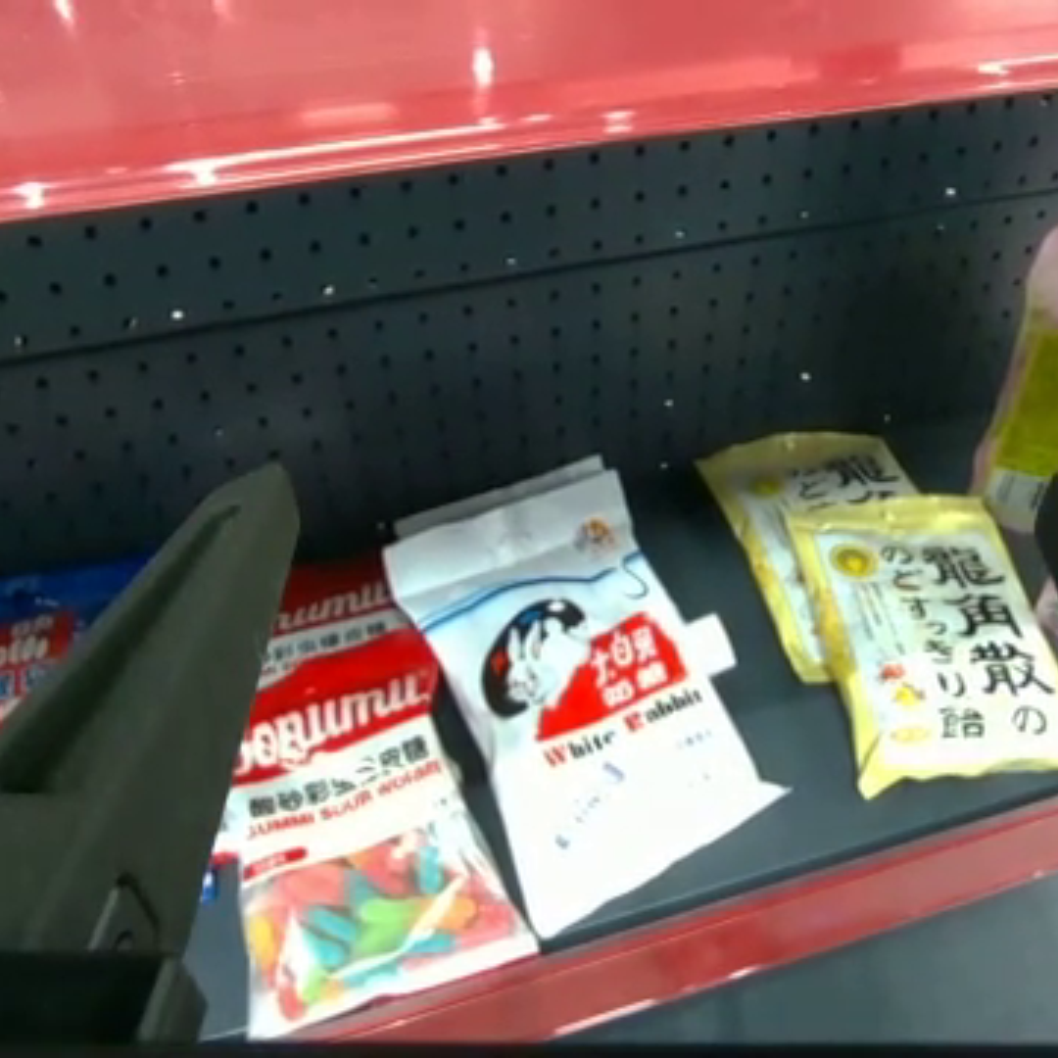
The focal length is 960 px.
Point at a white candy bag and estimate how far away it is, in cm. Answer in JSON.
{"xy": [527, 589], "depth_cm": 52.3}
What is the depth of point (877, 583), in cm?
56.0
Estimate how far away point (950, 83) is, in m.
0.167
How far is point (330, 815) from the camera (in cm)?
45.3
